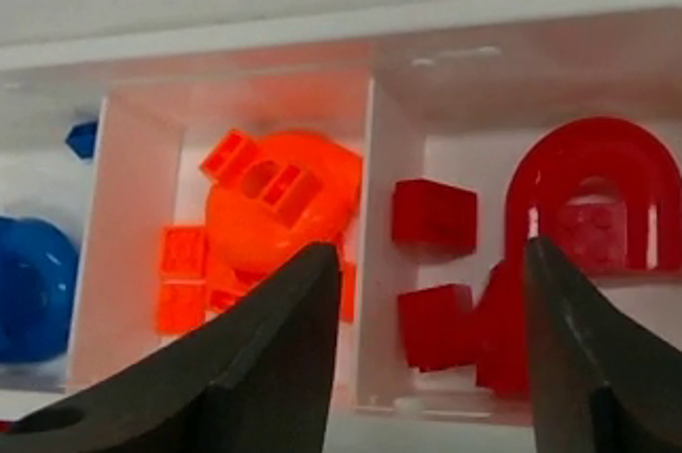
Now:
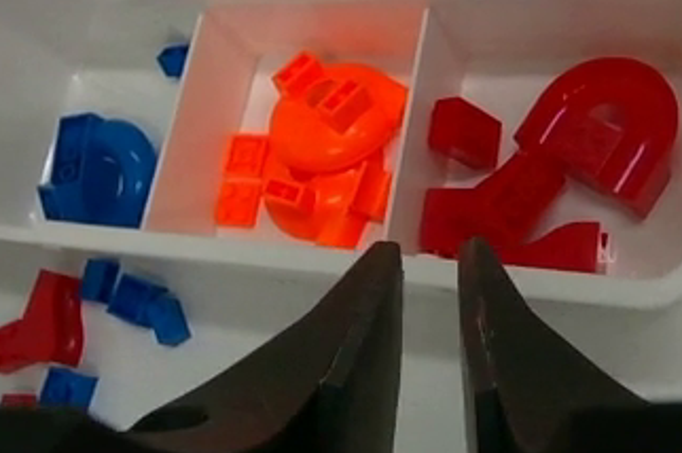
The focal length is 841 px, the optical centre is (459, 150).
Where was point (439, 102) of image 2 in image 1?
[400, 185]
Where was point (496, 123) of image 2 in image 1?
[471, 196]
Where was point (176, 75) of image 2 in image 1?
[89, 158]
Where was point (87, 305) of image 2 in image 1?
hidden
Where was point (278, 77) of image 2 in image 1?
[206, 165]
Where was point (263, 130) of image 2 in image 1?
[200, 220]
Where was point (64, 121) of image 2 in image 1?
out of view
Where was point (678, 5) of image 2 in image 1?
[679, 56]
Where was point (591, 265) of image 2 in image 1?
hidden
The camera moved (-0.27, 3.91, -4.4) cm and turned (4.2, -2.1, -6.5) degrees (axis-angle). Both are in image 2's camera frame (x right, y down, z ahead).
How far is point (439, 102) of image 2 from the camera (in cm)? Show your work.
Match in image 1: (400, 185)
Lens distortion: small
With the camera's turn undone = (400, 185) rotated by (-4.2, 2.1, 6.5) degrees = (424, 242)
Disparity in y = 242 − 102 = 140 px
Pixels from centre = 242 − 150 = 92 px
Depth = (focal length × move down − pixels from centre × move ahead) ÷ disparity = (841 × 3.91 − 92 × (-4.4)) ÷ 140 = (3288.31 − (-404.8)) ÷ 140 = 3693.11 ÷ 140 = 26.4 cm
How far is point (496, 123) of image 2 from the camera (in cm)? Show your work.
Match in image 1: (471, 196)
Lens distortion: small
With the camera's turn undone = (471, 196) rotated by (-4.2, 2.1, 6.5) degrees = (493, 261)
Disparity in y = 261 − 123 = 138 px
Pixels from centre = 261 − 150 = 111 px
Depth = (focal length × move down − pixels from centre × move ahead) ÷ disparity = (841 × 3.91 − 111 × (-4.4)) ÷ 138 = (3288.31 − (-488.4)) ÷ 138 = 3776.71 ÷ 138 = 27.4 cm
